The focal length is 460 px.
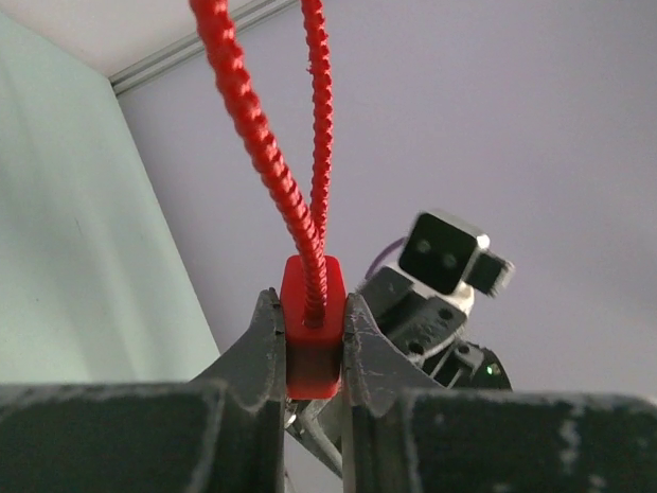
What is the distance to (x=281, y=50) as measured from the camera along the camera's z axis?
0.844m

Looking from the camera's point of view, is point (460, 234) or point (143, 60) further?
point (143, 60)

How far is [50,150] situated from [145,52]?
350 millimetres

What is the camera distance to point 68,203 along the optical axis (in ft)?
1.844

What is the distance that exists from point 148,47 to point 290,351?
874 mm

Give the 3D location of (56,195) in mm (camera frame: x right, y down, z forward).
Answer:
(-328, -61, 545)

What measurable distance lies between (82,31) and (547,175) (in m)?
0.788

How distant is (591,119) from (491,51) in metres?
0.206

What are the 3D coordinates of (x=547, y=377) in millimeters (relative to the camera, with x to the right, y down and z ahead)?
(368, 221, 762)

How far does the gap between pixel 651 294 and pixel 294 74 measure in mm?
719

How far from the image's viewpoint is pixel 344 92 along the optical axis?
2.709 feet

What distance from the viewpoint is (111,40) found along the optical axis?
2.476ft

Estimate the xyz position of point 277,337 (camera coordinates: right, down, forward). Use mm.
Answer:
(-12, 21, 105)

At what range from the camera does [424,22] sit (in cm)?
81.2

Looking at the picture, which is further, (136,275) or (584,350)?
(584,350)

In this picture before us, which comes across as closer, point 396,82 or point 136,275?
point 136,275

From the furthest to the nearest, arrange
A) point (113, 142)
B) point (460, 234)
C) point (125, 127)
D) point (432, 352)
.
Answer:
point (125, 127)
point (113, 142)
point (460, 234)
point (432, 352)

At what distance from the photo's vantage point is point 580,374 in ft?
2.478

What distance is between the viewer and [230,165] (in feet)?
2.788

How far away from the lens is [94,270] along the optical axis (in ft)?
1.818

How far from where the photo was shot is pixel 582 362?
755mm

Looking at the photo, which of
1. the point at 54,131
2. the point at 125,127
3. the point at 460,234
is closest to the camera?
the point at 460,234

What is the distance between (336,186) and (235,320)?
306 mm
